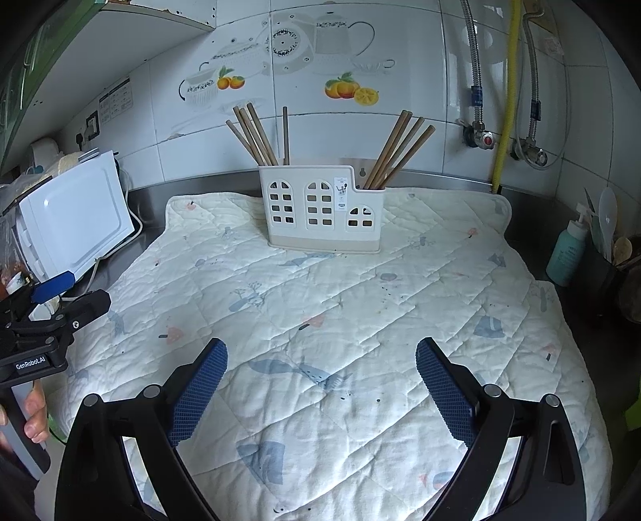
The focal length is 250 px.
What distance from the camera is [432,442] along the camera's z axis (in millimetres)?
152

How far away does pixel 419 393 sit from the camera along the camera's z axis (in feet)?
0.634

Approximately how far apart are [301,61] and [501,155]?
42.8cm

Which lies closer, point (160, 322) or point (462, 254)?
point (160, 322)

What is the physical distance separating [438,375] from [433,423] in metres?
0.132

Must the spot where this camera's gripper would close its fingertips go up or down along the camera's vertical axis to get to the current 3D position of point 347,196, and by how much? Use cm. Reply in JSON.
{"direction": "up", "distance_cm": 14.7}

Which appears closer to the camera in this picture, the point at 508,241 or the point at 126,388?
the point at 126,388

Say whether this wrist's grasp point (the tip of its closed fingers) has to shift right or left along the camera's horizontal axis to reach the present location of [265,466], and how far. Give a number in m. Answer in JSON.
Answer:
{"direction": "left", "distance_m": 0.044}

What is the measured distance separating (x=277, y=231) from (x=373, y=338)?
0.796 feet

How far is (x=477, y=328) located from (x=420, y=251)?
0.596ft

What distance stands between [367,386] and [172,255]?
16.42 inches

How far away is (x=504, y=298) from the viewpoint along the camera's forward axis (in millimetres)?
277

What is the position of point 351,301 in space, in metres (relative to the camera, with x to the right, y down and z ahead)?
(0.039, 0.035, 0.303)

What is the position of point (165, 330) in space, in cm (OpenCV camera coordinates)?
(-19.8, 7.3, 26.6)

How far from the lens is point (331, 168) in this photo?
32.1 cm

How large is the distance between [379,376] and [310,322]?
10.1 cm

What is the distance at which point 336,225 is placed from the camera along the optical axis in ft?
1.231

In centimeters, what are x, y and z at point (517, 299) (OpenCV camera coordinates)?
(28.7, 3.8, 27.1)

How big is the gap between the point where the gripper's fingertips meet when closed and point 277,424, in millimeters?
111

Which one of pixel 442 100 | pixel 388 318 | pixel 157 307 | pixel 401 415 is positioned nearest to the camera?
pixel 401 415

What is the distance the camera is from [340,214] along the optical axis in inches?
14.32

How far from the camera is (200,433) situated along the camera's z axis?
0.166 metres

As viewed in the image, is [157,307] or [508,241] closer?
[157,307]

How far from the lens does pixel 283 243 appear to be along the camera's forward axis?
0.414 m

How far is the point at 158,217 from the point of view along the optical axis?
56.9 cm

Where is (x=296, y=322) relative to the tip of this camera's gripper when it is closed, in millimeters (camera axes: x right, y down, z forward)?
(-28, 20, 149)

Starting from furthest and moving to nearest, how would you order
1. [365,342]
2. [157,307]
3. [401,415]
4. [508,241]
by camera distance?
1. [508,241]
2. [157,307]
3. [365,342]
4. [401,415]
